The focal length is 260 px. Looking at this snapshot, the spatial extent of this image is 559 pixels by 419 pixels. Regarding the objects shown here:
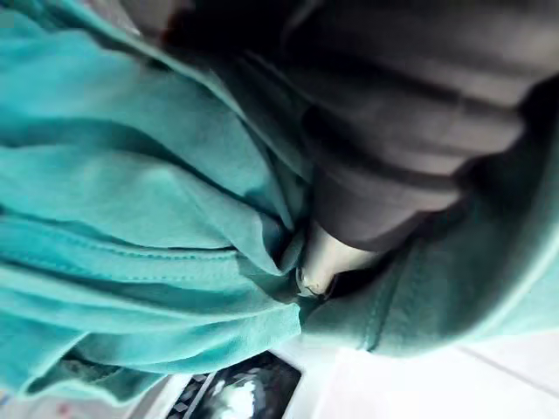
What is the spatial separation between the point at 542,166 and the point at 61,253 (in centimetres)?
13.1

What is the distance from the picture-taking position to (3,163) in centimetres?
7.0

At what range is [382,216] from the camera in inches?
2.64

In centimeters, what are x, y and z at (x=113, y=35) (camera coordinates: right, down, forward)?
(-4.6, -4.8, 7.0)

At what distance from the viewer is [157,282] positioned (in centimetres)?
8.5

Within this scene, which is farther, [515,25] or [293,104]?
[293,104]

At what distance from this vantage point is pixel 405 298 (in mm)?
80

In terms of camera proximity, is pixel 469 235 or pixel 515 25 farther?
pixel 469 235

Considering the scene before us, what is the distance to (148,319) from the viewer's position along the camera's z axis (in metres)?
0.087

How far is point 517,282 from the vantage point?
6.2 centimetres

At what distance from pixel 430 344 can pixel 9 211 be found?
12.9 cm

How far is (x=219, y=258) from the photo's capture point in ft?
0.268

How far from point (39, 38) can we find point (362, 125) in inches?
3.50

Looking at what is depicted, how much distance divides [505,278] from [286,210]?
5.8cm

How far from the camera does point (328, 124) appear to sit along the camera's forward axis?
5.9cm

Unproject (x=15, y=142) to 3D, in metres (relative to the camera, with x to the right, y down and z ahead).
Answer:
(-0.076, -0.021, 0.073)

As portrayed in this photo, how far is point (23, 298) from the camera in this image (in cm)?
8.2

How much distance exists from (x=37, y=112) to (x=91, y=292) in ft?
0.174

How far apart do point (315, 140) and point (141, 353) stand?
102 millimetres

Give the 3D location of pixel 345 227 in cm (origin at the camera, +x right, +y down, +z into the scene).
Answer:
(1.6, 0.3, 7.2)
